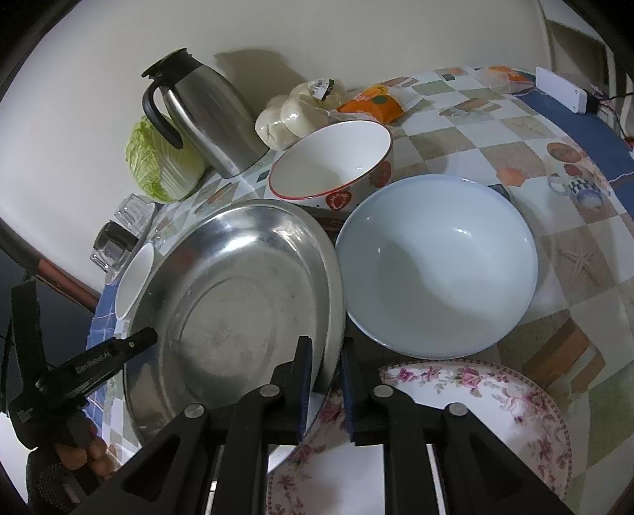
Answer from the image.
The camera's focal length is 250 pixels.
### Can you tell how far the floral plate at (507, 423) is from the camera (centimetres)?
It's roughly 8.1 centimetres from the lens.

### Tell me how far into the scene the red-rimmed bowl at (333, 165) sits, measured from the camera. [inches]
9.9 inches.

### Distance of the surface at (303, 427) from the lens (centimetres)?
I'd estimate 6.7 centimetres.

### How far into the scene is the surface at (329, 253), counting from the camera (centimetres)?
I'd estimate 14.0 centimetres.

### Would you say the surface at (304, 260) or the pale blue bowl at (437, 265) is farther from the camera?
Looks like the surface at (304, 260).

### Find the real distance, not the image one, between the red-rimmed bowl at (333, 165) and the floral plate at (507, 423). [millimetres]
Around 270 millimetres, point to point.

